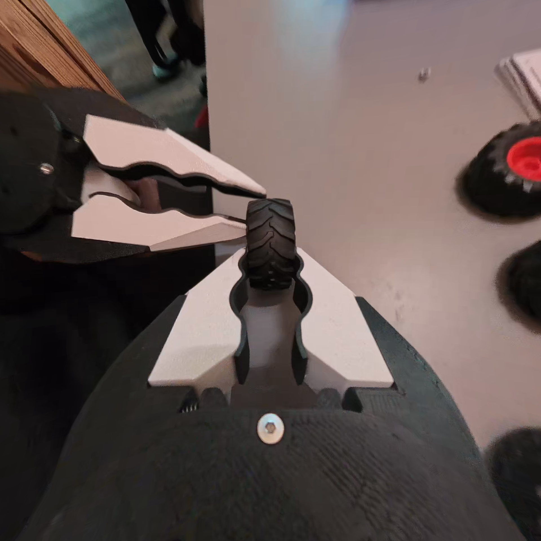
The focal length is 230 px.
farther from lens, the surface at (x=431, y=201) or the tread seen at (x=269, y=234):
surface at (x=431, y=201)
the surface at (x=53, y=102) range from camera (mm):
120
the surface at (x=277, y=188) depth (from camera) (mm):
194
